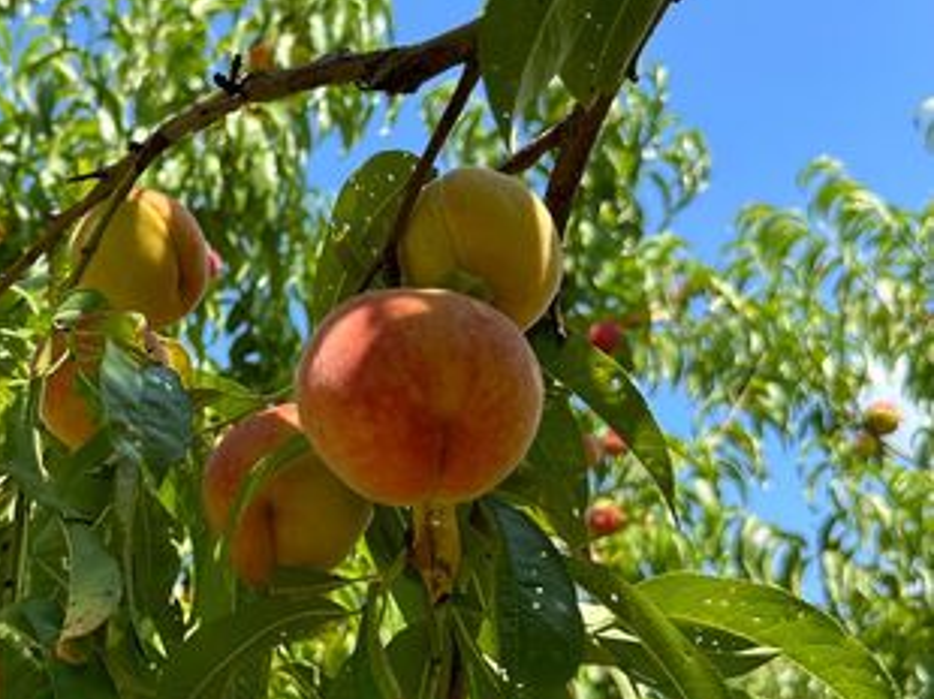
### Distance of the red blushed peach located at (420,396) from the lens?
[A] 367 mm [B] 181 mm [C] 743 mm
C

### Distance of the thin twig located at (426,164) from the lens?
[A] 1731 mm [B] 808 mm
B

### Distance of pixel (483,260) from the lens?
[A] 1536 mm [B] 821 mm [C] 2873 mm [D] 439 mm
B

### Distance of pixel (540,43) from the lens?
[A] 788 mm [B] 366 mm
A

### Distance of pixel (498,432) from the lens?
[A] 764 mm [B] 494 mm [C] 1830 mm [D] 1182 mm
A

